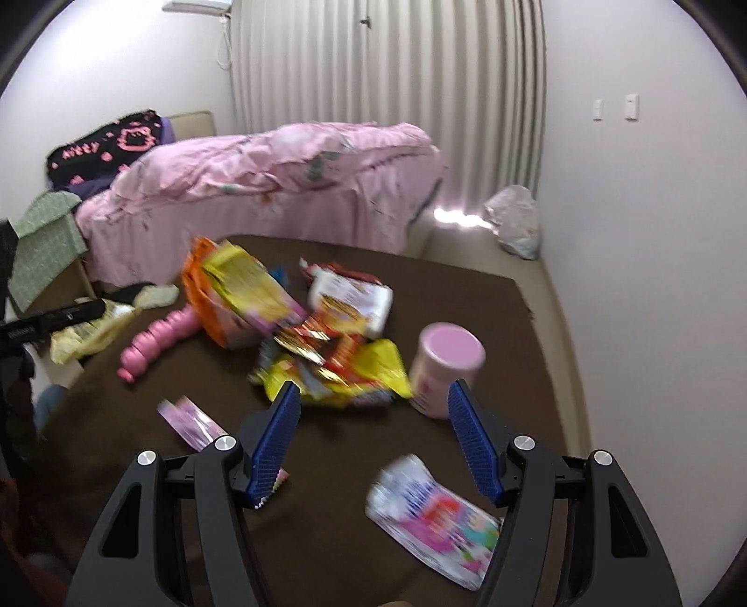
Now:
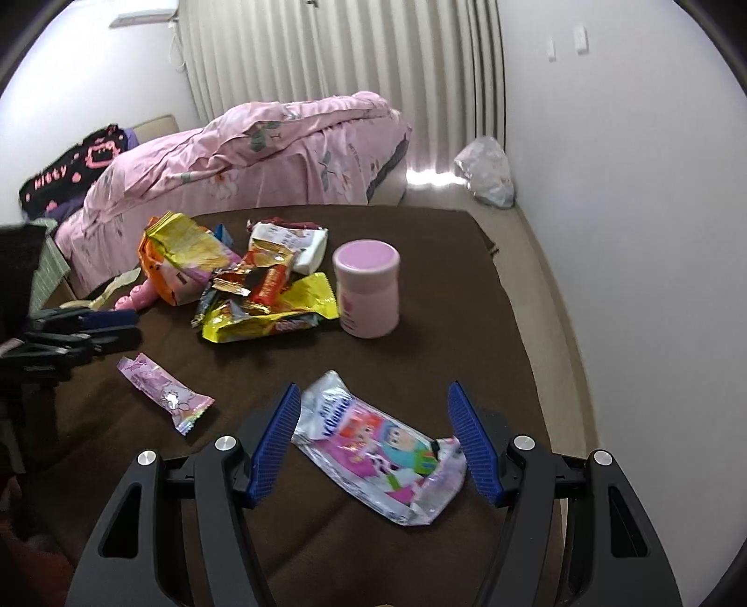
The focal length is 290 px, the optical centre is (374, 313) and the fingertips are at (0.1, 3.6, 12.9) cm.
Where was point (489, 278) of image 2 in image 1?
[532, 350]
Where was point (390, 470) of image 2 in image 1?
[465, 546]
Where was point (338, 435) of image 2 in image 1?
[422, 517]
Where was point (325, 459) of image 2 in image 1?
[406, 537]
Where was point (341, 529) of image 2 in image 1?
[416, 594]
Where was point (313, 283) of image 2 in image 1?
[382, 351]
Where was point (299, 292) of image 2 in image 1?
[367, 359]
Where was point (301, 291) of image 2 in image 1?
[369, 358]
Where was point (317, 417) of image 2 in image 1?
[399, 498]
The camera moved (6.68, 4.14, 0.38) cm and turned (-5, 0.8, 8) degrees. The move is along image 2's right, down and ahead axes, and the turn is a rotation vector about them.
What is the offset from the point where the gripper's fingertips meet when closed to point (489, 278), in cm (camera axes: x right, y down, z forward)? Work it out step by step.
Same point in image 1: (532, 350)
Lens distortion: too large to triangulate
Depth ~ 30.5 cm
Right of the camera ~ 12.9 cm
Down from the camera ~ -3.9 cm
From the fingertips = (right, down, depth) - fingertips = (12.9, -3.9, 30.5) - (0.1, 3.6, 12.9) = (12.8, -7.5, 17.6) cm
Between the fingers? no
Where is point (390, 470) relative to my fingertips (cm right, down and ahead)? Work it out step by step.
Same point in image 1: (465, 546)
Lens distortion: too large to triangulate
Depth ~ 14.2 cm
Right of the camera ~ 0.9 cm
Down from the camera ~ 8.6 cm
From the fingertips = (right, down, depth) - fingertips = (0.9, 8.6, 14.2) - (0.1, 3.6, 12.9) = (0.8, 5.0, 1.3) cm
Between the fingers? no
